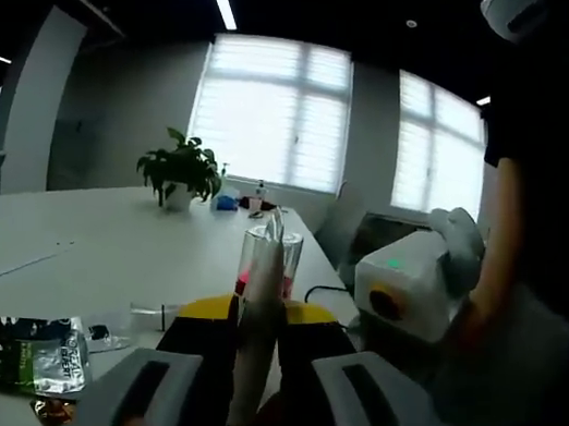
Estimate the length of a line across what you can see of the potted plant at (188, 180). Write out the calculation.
Real span ≈ 32.1 cm
Opposite edges: (157, 149), (207, 199)
Span in pixels = √((207 - 157)² + (199 - 149)²) = 71 px
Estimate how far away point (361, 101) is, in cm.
233.7
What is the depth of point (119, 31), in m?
2.220
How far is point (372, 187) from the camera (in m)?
2.368
